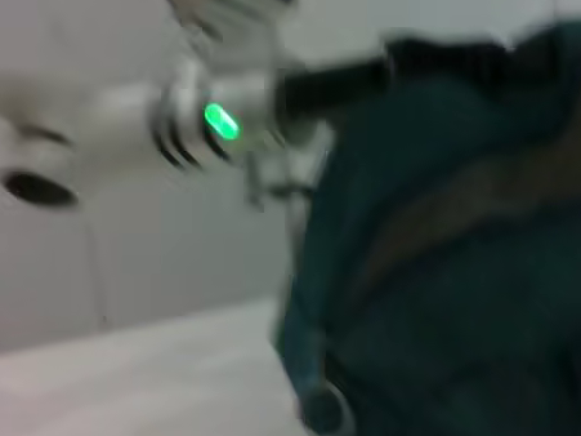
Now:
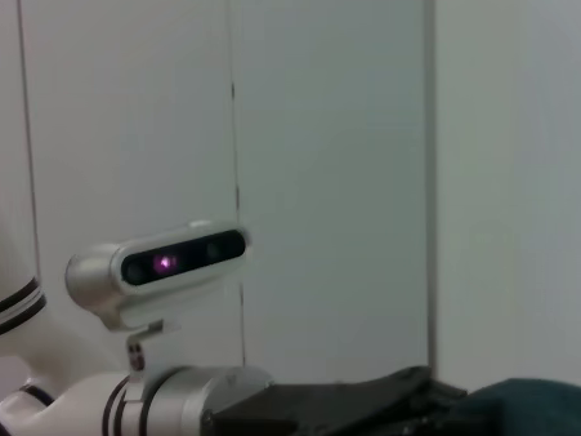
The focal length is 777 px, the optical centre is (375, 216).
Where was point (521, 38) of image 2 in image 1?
out of view
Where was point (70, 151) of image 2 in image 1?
out of view
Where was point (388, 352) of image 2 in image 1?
[264, 277]
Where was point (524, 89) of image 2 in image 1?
out of view
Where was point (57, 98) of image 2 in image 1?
out of view
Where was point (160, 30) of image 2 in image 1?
out of view
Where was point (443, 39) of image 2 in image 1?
out of view
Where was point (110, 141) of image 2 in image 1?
out of view
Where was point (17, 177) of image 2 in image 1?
out of view
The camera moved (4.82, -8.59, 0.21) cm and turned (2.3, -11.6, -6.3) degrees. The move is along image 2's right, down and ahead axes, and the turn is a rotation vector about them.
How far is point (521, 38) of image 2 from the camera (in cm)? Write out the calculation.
Match in image 1: out of view, so can't triangulate
Depth ≈ 98.1 cm
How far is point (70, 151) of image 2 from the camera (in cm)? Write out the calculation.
Match in image 1: out of view, so can't triangulate
Depth ≈ 121.2 cm
